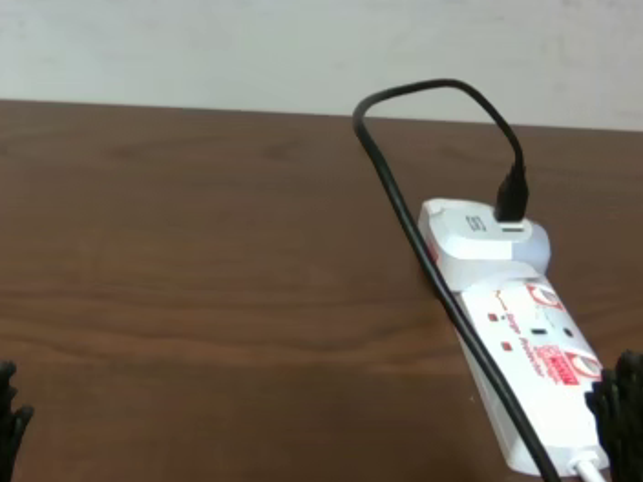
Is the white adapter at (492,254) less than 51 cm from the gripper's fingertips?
Yes
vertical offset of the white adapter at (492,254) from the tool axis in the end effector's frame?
Down by 10.1 cm
